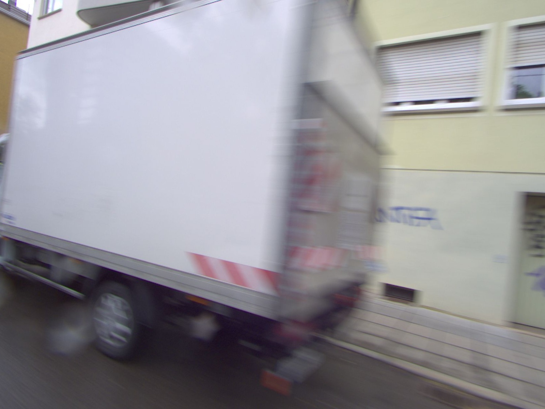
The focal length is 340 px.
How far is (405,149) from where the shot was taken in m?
6.85

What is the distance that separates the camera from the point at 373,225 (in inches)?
139

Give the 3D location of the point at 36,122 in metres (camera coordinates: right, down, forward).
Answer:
(-2.76, -0.92, 3.97)

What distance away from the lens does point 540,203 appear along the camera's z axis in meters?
5.96

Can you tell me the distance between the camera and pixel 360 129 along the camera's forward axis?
9.38 ft

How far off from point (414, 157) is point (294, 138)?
529 centimetres

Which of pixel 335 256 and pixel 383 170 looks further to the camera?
pixel 383 170

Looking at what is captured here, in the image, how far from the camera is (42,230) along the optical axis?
371cm

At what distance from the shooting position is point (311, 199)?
213 centimetres

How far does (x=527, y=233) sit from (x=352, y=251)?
16.3ft

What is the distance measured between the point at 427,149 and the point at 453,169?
1.94ft

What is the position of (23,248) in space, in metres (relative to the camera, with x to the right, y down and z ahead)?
(-3.52, 0.60, 4.75)

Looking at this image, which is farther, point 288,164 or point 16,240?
point 16,240

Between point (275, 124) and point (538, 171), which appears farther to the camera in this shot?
point (538, 171)

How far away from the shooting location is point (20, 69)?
4318mm

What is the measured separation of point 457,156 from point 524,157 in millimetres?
1019

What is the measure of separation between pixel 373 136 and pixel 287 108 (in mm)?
1537

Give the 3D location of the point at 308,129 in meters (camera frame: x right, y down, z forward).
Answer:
(0.24, -0.47, 2.21)

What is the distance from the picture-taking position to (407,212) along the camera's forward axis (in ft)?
22.0

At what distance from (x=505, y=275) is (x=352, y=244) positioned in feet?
14.7

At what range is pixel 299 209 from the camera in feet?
6.91

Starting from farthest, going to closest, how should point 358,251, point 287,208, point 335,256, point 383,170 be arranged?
point 383,170
point 358,251
point 335,256
point 287,208

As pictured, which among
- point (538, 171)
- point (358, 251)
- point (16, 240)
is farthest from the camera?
point (538, 171)
